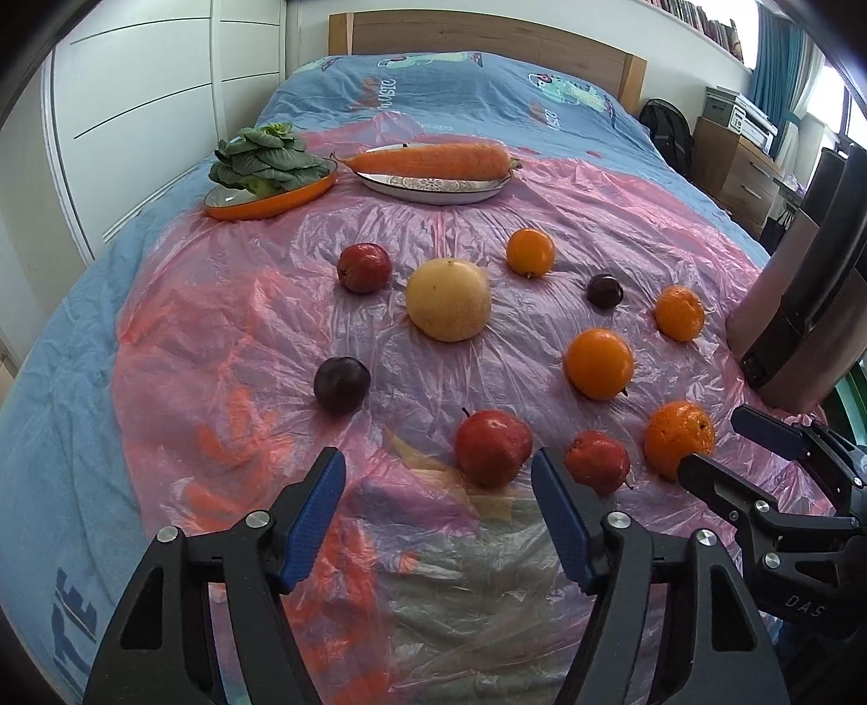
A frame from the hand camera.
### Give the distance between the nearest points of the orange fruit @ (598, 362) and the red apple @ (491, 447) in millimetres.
51

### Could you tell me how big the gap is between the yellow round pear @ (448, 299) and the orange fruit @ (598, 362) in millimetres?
48

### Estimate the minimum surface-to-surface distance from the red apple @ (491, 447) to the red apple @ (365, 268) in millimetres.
110

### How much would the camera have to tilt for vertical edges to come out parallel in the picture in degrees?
49

